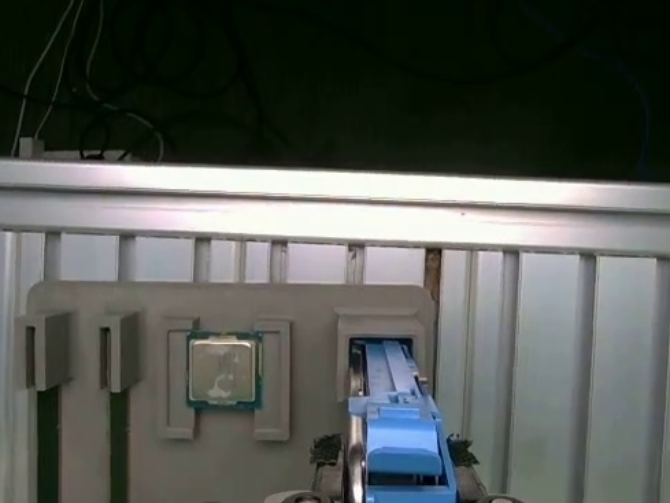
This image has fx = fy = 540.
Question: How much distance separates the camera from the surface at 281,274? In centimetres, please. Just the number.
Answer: 28.0

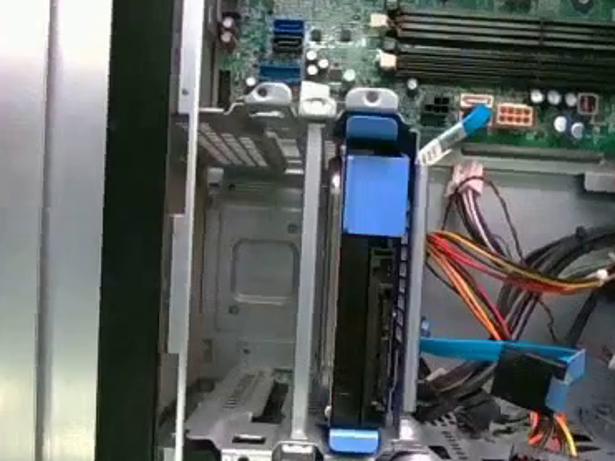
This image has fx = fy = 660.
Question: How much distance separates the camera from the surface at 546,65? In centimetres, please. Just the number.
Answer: 35.3

